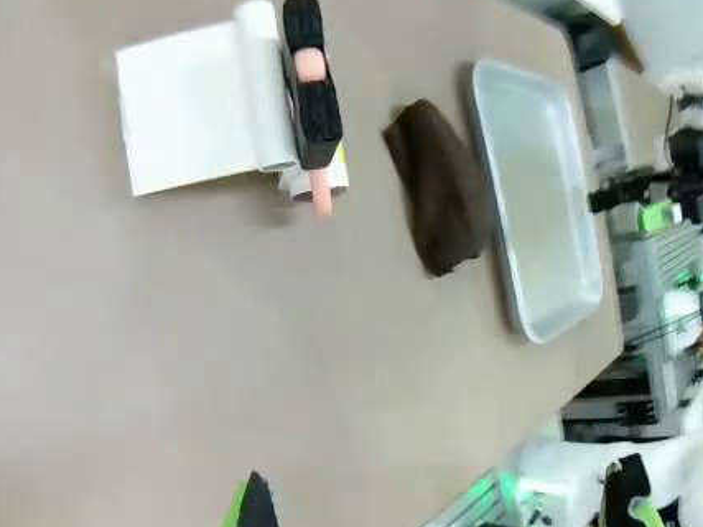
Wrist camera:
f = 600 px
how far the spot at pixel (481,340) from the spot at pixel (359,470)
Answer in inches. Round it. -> Looks like 9 in.
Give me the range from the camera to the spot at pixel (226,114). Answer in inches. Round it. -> The depth is 14 in.
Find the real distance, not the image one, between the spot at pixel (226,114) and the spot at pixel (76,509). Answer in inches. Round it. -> The distance is about 10 in.
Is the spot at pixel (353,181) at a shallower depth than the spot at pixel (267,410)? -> No
